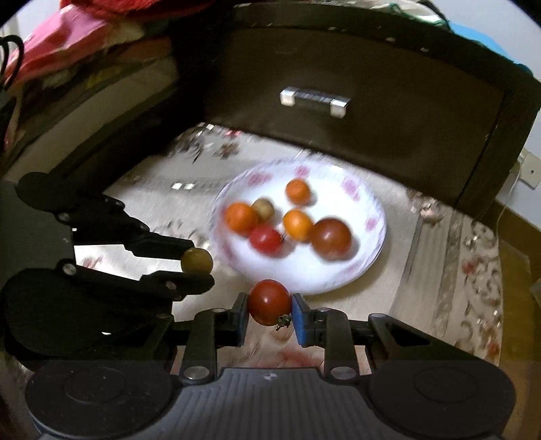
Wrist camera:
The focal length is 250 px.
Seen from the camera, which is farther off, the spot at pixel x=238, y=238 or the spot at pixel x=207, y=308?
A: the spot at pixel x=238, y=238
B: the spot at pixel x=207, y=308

A: the spot at pixel x=238, y=238

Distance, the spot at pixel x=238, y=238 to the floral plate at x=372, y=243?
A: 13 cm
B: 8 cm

A: 13 cm

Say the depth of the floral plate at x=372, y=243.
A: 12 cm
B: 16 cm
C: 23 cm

C: 23 cm

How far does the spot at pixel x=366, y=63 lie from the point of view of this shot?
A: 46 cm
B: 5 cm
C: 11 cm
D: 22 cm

D: 22 cm

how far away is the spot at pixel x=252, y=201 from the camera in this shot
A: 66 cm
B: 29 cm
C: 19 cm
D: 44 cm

B: 29 cm

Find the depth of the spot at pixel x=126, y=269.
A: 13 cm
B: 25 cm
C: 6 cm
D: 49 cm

B: 25 cm

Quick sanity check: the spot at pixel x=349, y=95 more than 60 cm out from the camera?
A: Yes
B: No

B: No

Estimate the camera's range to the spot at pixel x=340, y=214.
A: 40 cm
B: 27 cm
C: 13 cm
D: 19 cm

B: 27 cm

